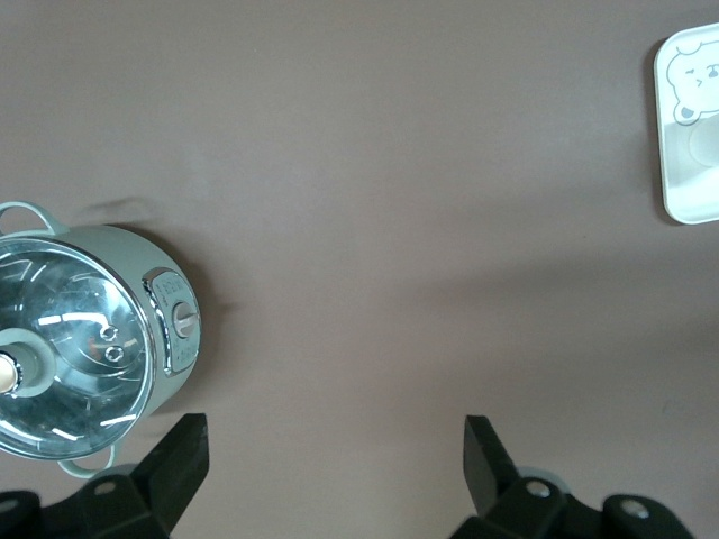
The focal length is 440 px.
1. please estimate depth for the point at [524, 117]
0.522 metres
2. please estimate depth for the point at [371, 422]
0.593 metres
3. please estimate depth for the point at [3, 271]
0.462 metres
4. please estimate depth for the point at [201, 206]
0.554 metres
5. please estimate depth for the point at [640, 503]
0.095 metres
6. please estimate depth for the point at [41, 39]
0.528 metres
